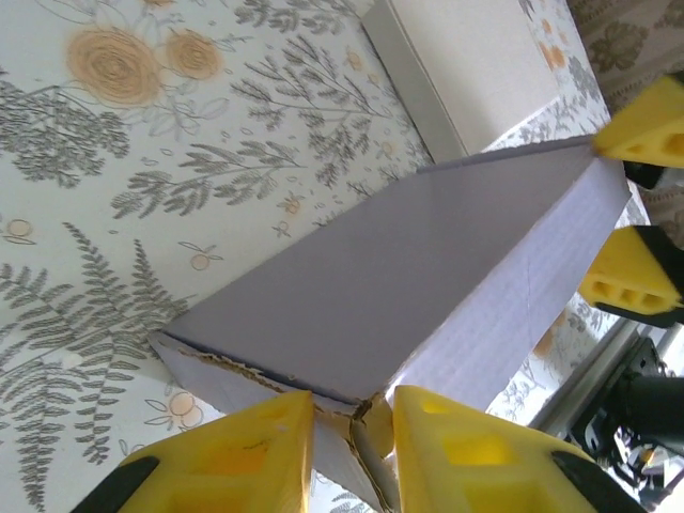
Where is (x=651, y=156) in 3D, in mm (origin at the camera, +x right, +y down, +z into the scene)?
(129, -42, 174)

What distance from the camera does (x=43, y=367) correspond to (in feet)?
0.534

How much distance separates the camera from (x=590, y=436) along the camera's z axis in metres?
0.365

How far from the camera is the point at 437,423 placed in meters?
0.073

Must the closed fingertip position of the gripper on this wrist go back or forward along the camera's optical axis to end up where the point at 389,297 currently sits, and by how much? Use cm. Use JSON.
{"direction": "forward", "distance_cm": 3.7}

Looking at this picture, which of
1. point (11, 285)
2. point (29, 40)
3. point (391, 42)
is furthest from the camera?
point (391, 42)

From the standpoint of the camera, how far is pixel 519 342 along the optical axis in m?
0.131

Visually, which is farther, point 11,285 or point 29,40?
point 29,40

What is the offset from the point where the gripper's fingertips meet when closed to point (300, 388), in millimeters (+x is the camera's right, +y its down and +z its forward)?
(-13, -1, 12)

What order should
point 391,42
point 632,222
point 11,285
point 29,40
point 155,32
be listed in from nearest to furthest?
point 11,285, point 29,40, point 155,32, point 391,42, point 632,222

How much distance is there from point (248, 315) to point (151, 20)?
172mm

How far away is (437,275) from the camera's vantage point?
133 mm

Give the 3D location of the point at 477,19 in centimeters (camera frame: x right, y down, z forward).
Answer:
(11.1, -20.1, 34.9)

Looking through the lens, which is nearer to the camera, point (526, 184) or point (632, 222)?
point (526, 184)

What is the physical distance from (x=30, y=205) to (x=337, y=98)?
0.620ft

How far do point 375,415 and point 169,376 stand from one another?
133 millimetres

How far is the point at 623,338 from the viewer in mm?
450

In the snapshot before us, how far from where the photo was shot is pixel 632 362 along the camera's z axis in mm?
434

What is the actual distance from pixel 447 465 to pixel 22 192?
0.194 m

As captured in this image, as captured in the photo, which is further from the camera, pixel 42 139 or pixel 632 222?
pixel 632 222

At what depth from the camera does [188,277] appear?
202 millimetres

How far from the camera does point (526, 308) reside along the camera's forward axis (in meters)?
0.134

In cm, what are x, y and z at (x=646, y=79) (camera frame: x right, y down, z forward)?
(41.7, -24.6, 57.1)

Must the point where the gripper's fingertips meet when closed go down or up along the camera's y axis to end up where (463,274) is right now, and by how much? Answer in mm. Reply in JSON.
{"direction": "up", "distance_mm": 29}

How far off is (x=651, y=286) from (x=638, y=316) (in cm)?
2.1

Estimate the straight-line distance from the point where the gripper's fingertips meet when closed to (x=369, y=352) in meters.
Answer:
0.017

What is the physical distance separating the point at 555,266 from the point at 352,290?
0.238ft
